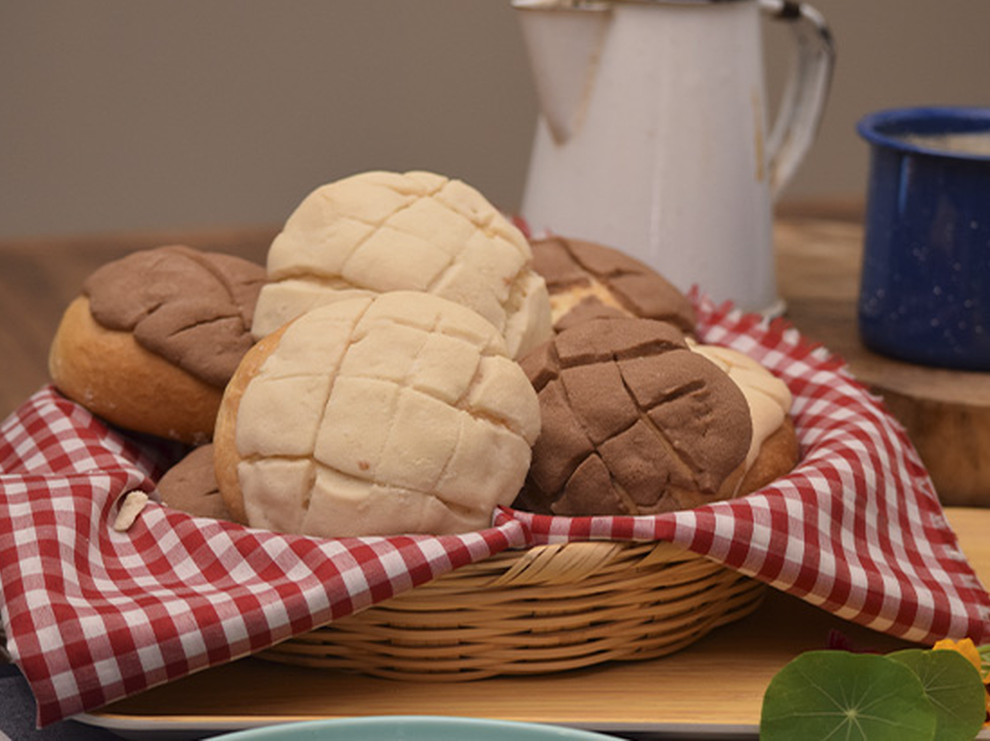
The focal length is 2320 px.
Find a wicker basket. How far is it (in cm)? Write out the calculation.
Position in the image: (534, 613)
Opposite edges: (264, 653), (761, 585)
Size in the image = √((761 − 264)² + (653 − 585)²) = 502 px
Real size ≈ 15.4 cm
Depth = focal length × real size / size in the image = 2320 × 15.4 / 502 = 71.2 cm
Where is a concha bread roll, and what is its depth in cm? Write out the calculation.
Position in the image: (377, 422)
Opposite edges: (215, 444), (536, 401)
Size in the image = √((536 − 215)² + (444 − 401)²) = 324 px
Real size ≈ 9.9 cm
Depth = focal length × real size / size in the image = 2320 × 9.9 / 324 = 70.9 cm
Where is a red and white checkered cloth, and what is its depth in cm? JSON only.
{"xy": [294, 586], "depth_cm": 68.5}
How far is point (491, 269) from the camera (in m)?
0.79
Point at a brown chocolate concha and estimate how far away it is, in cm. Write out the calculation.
Position in the image: (632, 422)
Opposite edges: (541, 413), (751, 435)
Size in the image = √((751 − 541)² + (435 − 413)²) = 211 px
Real size ≈ 6.7 cm
Depth = focal length × real size / size in the image = 2320 × 6.7 / 211 = 73.7 cm
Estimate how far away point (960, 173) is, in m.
0.91
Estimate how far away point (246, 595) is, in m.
0.69
